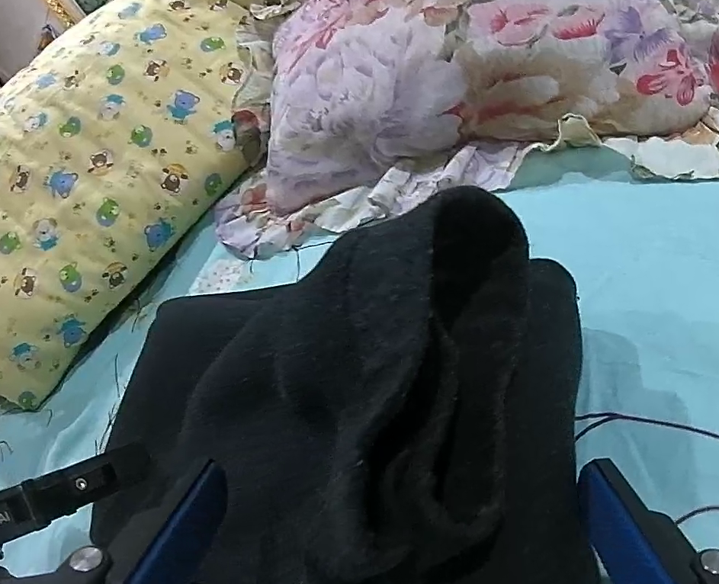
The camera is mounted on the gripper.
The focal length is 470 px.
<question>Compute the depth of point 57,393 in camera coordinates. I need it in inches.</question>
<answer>Close to 16.7 inches.</answer>
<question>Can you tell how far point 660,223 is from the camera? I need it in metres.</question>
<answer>Somewhere near 0.184 metres.</answer>
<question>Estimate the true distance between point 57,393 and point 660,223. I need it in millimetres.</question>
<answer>Looks like 544 millimetres.</answer>
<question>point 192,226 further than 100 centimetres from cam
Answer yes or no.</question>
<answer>no</answer>
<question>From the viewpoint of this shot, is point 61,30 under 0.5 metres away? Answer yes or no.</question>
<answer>no</answer>
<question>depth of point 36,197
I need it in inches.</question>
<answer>15.8 inches.</answer>
